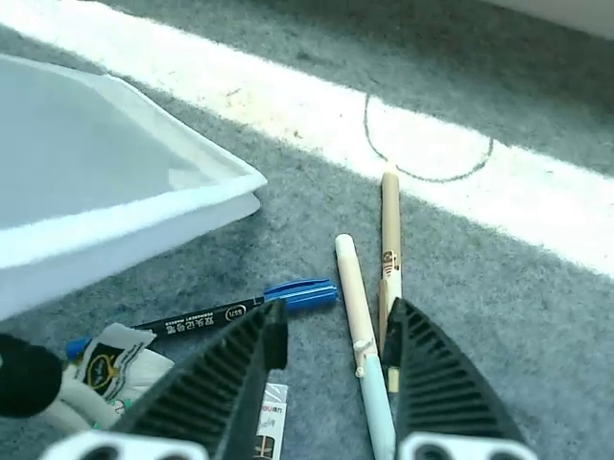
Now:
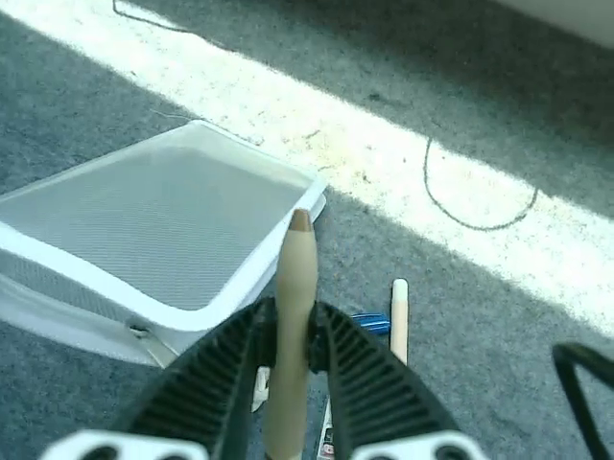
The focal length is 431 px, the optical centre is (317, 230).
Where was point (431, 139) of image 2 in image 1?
[369, 95]
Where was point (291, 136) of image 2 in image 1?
[207, 94]
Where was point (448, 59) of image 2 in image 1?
[379, 24]
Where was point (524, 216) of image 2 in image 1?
[482, 165]
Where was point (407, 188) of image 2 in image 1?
[346, 142]
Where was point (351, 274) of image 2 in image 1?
[284, 237]
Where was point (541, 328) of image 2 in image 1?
[524, 285]
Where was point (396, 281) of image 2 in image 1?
[338, 237]
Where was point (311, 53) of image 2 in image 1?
[230, 18]
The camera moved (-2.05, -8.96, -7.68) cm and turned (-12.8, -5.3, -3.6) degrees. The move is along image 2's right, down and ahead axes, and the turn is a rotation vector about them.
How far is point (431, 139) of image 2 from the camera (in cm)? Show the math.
Match in image 1: (369, 95)
Lens distortion: small
Without the rotation = (369, 95) rotated by (12.8, 5.3, 3.6) degrees = (431, -19)
Disparity in y = -19 - 139 = -158 px
Pixels from centre = -19 - 230 = -249 px
Depth = (focal length × move down - pixels from centre × move ahead) / disparity = (431 × (-8.96) - (-249) × (-7.68)) / (-158) = (-3861.76 - 1912.32) / (-158) = -5774.08 / (-158) = 36.5 cm
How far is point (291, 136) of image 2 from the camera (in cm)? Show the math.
Match in image 1: (207, 94)
Lens distortion: small
Without the rotation = (207, 94) rotated by (12.8, 5.3, 3.6) degrees = (252, -24)
Disparity in y = -24 - 136 = -160 px
Pixels from centre = -24 - 230 = -254 px
Depth = (focal length × move down - pixels from centre × move ahead) / disparity = (431 × (-8.96) - (-254) × (-7.68)) / (-160) = (-3861.76 - 1950.72) / (-160) = -5812.48 / (-160) = 36.3 cm
